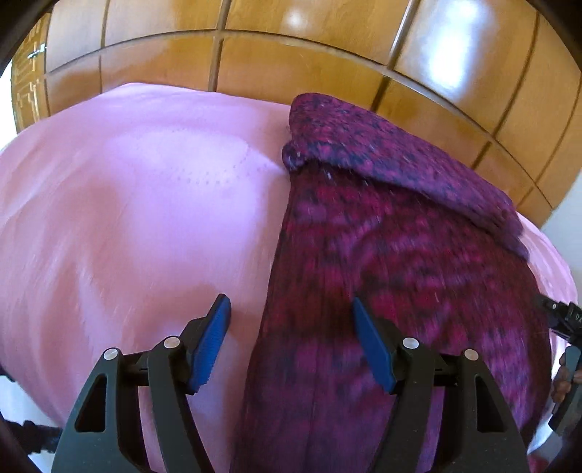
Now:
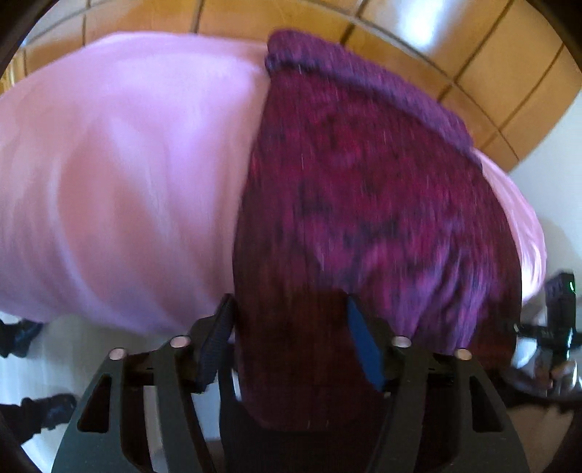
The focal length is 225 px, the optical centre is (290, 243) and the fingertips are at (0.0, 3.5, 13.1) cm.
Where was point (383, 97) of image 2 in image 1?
[434, 199]
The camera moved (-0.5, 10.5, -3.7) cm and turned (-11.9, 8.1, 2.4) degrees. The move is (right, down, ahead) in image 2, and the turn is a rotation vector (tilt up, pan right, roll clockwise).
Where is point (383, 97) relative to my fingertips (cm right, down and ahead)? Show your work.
Same point in image 1: (434, 199)
Lens distortion: too large to triangulate
Depth by eye ≈ 21.1 cm
Right of the camera ≈ 11.2 cm
Down from the camera ≈ -17.5 cm
Offset = (right, down, depth) − fingertips = (11.2, -17.5, 21.1) − (0.0, 3.5, 13.1) = (11.2, -21.0, 8.0) cm
If I closed now, would that point be between the fingertips? no
